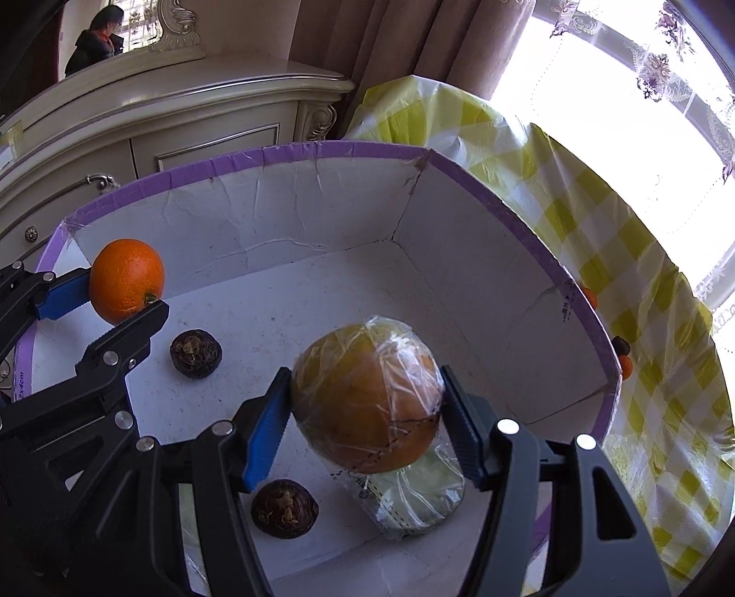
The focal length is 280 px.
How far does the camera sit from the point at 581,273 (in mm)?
364

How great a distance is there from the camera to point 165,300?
0.205m

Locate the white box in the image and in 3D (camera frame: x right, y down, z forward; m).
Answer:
[349, 216], at (-0.015, -0.079, 0.252)

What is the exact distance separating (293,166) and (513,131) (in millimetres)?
294

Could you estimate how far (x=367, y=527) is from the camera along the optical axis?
149 millimetres

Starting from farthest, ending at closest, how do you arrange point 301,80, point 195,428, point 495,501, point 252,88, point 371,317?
point 301,80 → point 252,88 → point 371,317 → point 195,428 → point 495,501

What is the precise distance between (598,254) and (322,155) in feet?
1.459

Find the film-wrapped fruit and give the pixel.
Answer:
(368, 395)

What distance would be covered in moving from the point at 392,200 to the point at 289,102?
0.299 metres

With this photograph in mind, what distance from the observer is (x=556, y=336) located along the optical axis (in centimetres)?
17.9

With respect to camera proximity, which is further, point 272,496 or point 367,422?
point 272,496

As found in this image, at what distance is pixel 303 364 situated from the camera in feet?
0.343

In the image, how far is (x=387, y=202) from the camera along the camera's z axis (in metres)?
0.257

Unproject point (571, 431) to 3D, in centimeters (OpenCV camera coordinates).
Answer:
(13.3, 8.3, 13.4)

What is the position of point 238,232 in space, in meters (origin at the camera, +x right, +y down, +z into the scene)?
(-0.102, -0.056, 0.205)

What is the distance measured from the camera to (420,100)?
20.5 centimetres

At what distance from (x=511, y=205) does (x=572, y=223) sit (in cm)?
14.7

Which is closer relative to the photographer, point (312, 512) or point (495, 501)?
point (495, 501)

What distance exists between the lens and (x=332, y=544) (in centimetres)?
13.7
